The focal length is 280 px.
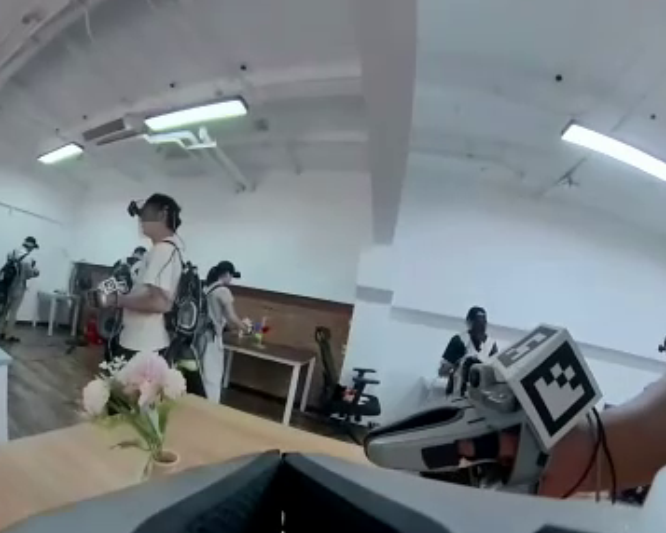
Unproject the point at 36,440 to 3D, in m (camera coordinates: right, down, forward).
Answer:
(-0.648, 0.367, 0.330)

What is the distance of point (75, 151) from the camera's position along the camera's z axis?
288.7 cm

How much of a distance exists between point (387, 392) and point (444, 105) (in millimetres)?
3078

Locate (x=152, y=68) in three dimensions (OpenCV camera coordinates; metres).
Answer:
(-1.762, -2.213, 2.367)

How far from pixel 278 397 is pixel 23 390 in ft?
9.334

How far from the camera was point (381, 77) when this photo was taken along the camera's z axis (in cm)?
112.1

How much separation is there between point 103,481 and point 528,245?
4095 mm

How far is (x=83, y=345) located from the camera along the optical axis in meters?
3.236

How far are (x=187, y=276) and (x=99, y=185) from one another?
499.7 cm

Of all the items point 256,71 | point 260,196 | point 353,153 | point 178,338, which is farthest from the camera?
point 260,196

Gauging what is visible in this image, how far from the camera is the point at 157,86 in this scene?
2.630 meters

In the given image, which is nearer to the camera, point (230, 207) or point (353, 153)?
point (353, 153)

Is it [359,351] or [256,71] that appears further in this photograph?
[359,351]

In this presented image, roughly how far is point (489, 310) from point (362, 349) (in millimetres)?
1539

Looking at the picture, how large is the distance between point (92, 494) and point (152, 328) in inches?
41.96

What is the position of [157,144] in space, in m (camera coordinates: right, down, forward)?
(-2.114, -1.639, 3.066)

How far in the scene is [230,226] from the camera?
12.341ft

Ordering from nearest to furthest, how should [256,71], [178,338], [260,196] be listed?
[178,338] → [256,71] → [260,196]

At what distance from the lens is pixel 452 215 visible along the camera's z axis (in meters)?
3.393

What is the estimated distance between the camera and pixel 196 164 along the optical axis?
148.97 inches

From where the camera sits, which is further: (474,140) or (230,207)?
(230,207)

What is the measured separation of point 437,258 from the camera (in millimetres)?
3314

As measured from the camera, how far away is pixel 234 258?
3664 millimetres
